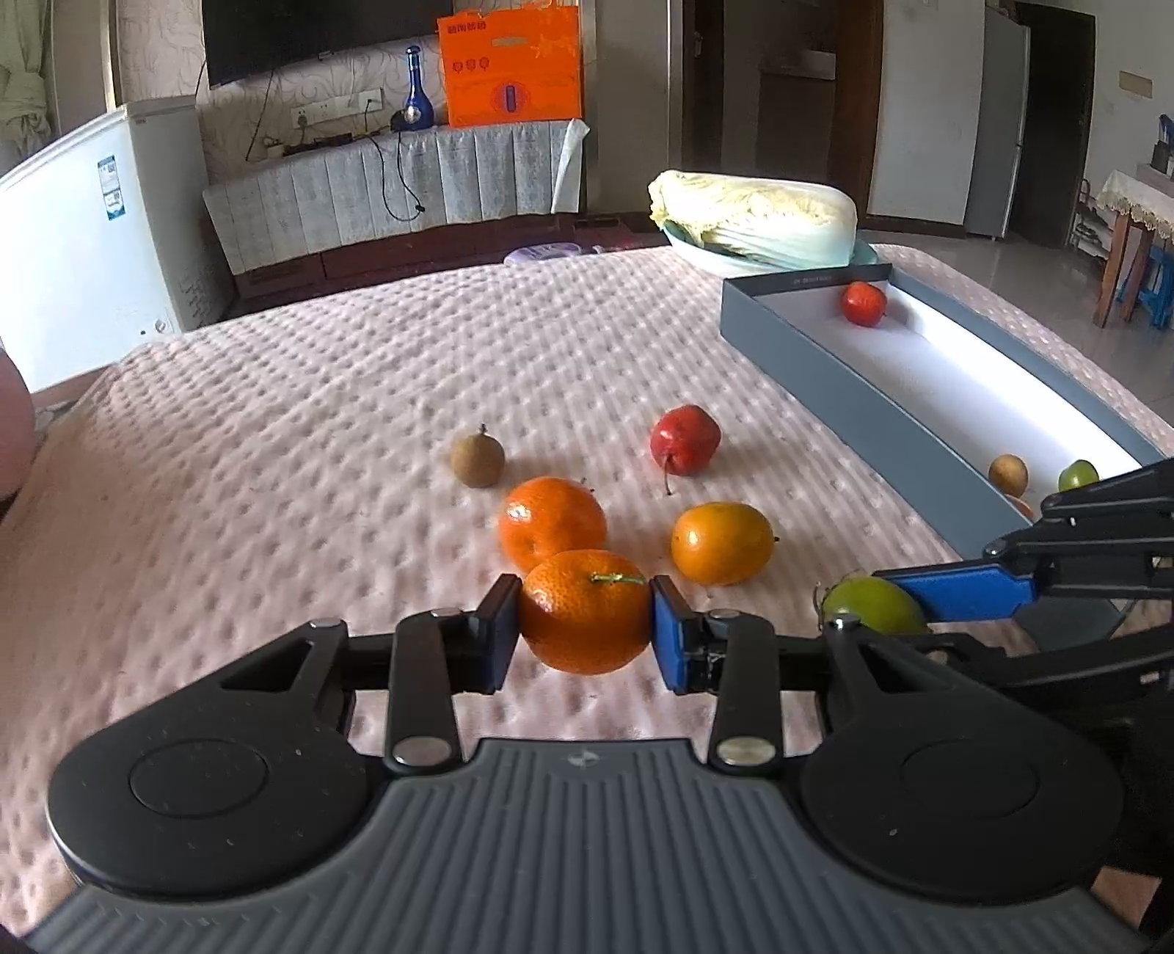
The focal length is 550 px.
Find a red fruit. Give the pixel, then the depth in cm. <685, 439>, 24.2 centimetres
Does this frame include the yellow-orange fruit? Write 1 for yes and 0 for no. 1
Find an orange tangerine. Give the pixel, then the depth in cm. <585, 610>, 13.7 centimetres
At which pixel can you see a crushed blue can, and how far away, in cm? I don't see any crushed blue can in this image.
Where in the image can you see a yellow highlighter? The camera can't see the yellow highlighter from here.
